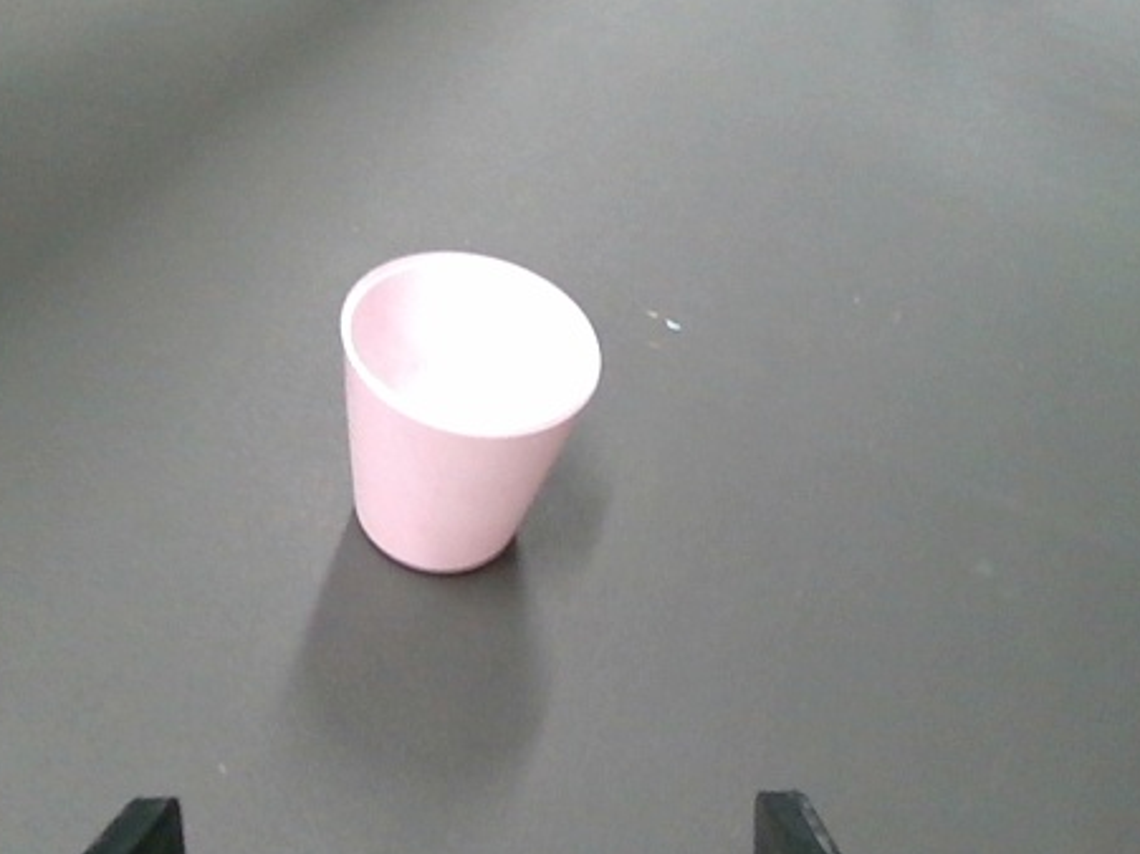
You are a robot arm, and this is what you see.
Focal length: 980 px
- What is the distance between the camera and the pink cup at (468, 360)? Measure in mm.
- 323mm
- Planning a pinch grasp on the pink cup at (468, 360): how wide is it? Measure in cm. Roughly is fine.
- 7cm
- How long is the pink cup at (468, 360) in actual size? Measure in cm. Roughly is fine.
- 10cm
